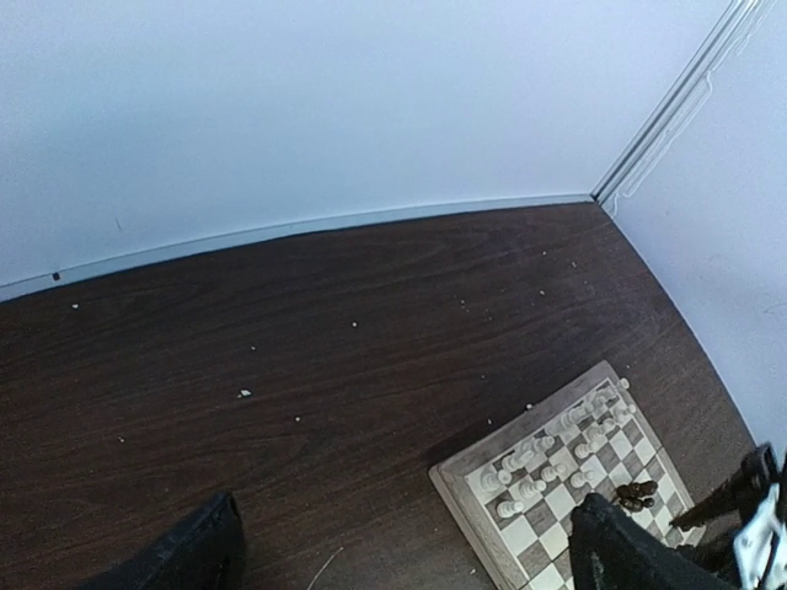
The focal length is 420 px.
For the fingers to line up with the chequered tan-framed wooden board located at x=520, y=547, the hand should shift 10.5 cm right.
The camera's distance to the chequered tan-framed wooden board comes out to 33.1 cm.
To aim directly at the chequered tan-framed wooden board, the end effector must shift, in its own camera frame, down.
